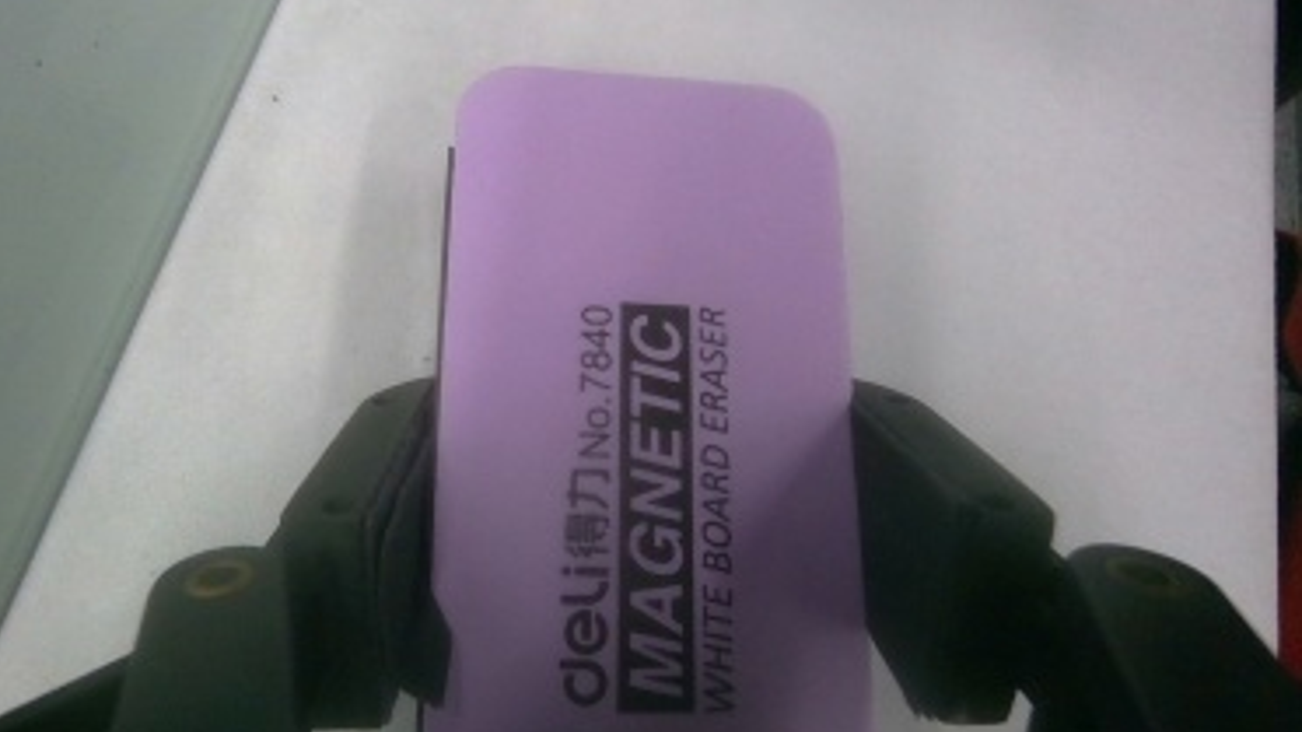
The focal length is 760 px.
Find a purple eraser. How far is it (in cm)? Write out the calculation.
Position in the image: (649, 597)
Edge pixels: (439, 439), (848, 439)
Apparent span = 848 - 439 = 409 px
Actual span ~ 4.3 cm
Depth = focal length * actual span / apparent span = 760 * 4.3 / 409 = 8.0 cm
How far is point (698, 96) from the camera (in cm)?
8.5
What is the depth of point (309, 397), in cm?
11.4
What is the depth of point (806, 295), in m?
0.083
